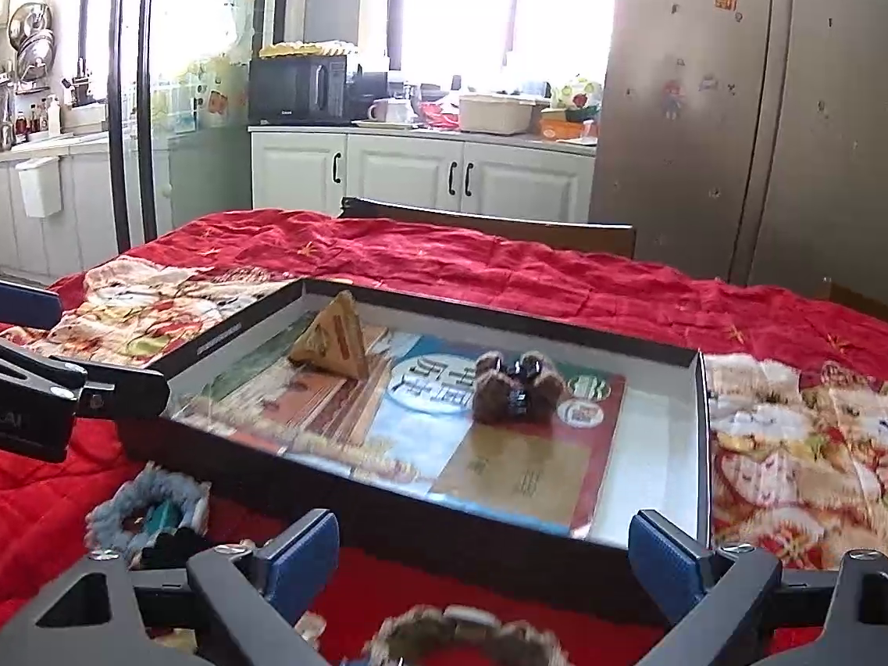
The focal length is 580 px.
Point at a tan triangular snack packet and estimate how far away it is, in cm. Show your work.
Position in the image: (330, 345)
Endpoints: (326, 370), (347, 292)
Size in pixels = sqrt((347 - 326)^2 + (370 - 292)^2) = 81 px
Real size ≈ 5.4 cm
Depth = focal length * real size / size in pixels = 580 * 5.4 / 81 = 38.7 cm
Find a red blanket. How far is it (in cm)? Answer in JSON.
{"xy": [22, 506], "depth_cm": 24.2}
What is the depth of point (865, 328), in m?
0.559
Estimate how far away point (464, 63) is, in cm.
213.4
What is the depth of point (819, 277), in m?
1.318
